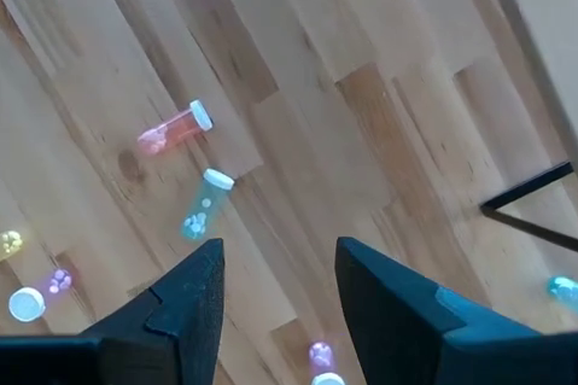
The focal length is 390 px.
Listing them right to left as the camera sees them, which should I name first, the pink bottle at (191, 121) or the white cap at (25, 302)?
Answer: The pink bottle.
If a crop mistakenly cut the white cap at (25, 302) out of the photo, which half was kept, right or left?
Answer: Right.
